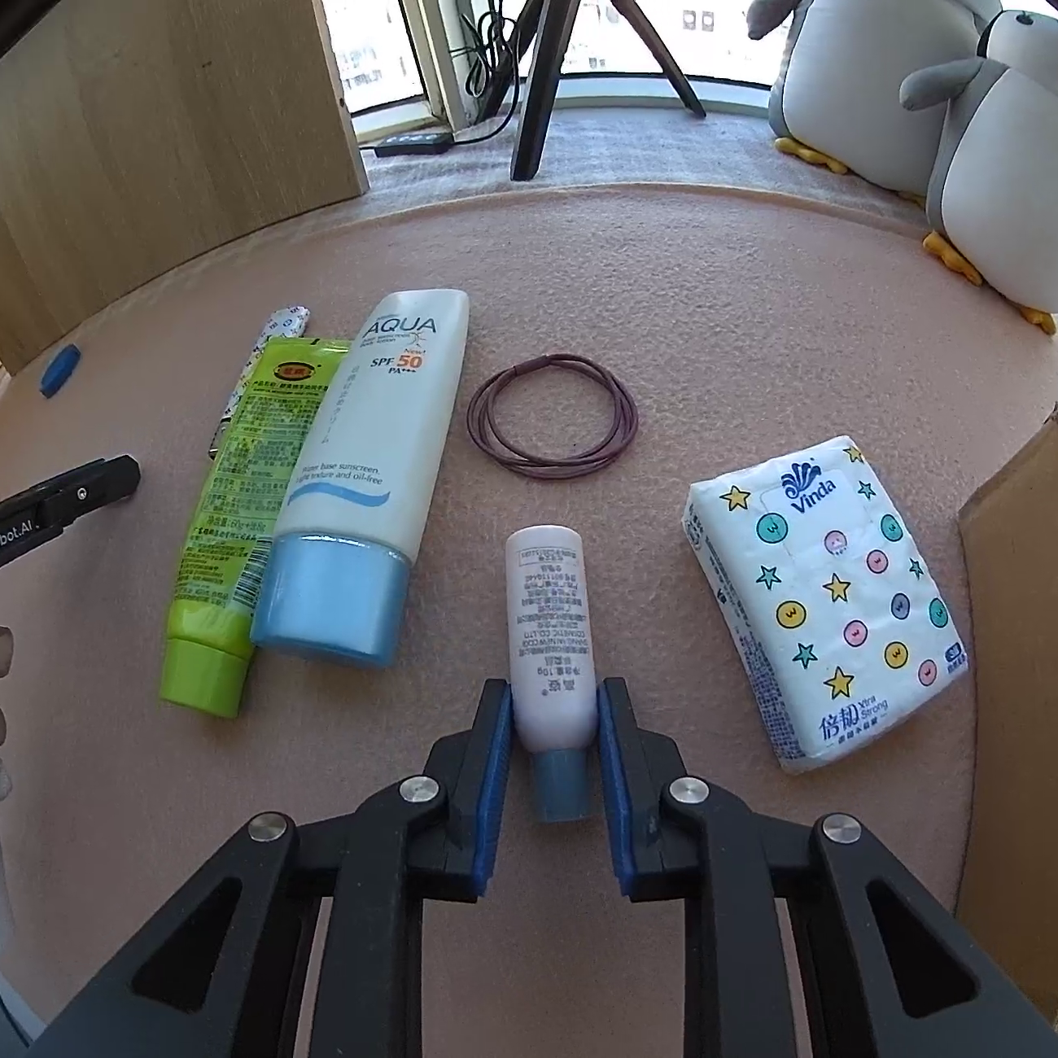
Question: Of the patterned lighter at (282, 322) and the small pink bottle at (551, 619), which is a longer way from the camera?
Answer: the patterned lighter

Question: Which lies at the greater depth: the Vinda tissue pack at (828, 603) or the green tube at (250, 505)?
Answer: the green tube

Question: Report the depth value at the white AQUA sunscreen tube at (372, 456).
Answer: 130 mm

